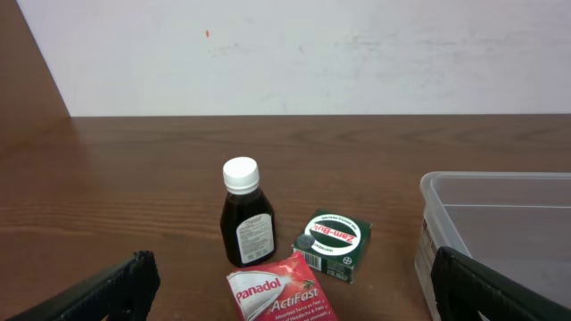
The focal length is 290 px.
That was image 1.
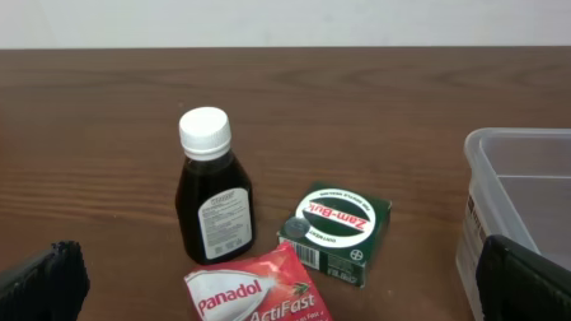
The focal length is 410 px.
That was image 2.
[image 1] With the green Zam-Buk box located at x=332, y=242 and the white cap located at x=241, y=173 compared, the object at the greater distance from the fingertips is the green Zam-Buk box.
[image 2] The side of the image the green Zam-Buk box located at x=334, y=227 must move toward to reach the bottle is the left.
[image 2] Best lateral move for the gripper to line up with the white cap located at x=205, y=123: left.
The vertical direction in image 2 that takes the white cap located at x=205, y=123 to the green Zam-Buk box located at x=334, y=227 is down.
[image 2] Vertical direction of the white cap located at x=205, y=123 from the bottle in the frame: up
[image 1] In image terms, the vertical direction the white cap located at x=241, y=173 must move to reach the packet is down.
